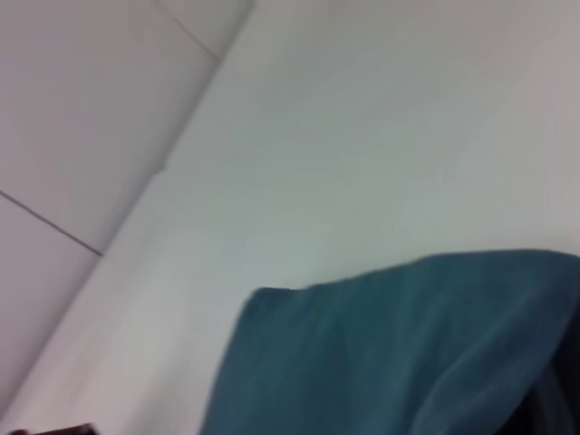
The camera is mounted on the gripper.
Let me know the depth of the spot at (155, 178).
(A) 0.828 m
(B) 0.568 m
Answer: (A)
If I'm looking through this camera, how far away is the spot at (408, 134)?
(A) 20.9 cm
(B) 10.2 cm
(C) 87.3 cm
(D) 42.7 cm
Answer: (D)
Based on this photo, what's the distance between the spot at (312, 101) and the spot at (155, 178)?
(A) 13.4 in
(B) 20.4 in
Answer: (A)
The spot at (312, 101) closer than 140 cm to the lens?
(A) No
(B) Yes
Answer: (B)
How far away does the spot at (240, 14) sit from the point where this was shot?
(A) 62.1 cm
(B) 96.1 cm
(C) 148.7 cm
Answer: (B)
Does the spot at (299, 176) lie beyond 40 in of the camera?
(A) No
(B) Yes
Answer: (A)
